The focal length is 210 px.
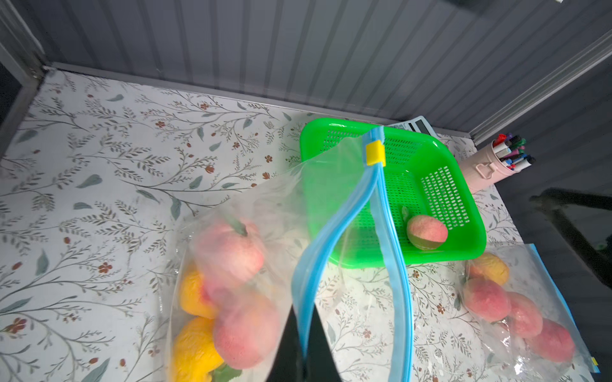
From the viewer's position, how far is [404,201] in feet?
1.691

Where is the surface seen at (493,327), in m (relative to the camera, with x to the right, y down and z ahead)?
(0.402, 0.275, 0.459)

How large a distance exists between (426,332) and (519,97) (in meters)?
0.712

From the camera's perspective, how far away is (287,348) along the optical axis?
0.068 metres

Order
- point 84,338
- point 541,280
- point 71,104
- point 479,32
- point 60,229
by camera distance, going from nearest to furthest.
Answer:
point 84,338 → point 60,229 → point 71,104 → point 479,32 → point 541,280

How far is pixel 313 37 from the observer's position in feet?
1.397

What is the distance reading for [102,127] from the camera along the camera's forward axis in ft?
1.226

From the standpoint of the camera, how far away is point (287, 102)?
0.540m

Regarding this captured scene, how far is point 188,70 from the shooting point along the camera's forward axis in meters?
0.448

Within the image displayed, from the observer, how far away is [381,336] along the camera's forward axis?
0.378 metres

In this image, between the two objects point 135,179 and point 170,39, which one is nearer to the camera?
point 135,179

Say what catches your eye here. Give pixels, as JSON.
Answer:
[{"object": "yellow slider", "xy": [375, 152]}]

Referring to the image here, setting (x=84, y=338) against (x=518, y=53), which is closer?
(x=84, y=338)

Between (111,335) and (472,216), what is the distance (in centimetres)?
62.9

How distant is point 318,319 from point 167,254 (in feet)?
1.085

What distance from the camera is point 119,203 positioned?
1.100 feet

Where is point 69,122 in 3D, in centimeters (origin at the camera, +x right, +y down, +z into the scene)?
(-39.9, -10.7, 36.0)

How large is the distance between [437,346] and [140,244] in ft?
1.775
